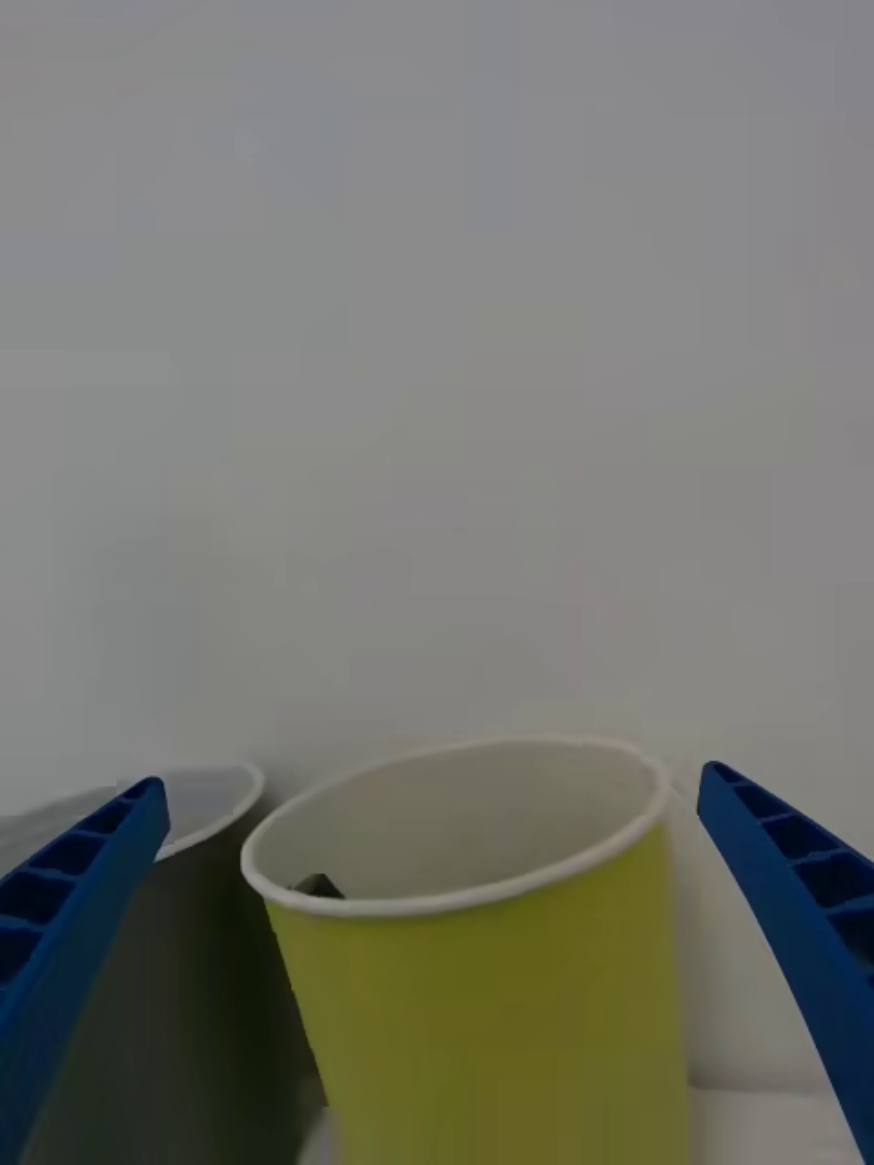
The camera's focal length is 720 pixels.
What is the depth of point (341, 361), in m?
0.44
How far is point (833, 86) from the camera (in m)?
0.34
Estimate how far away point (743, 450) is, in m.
0.38
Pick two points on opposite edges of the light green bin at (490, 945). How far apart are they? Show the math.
Physical size ~ 17.7 cm
Opposite edges: (286, 971), (673, 947)
Apparent size = sqrt((673 - 286)**2 + (971 - 947)**2) = 388 px
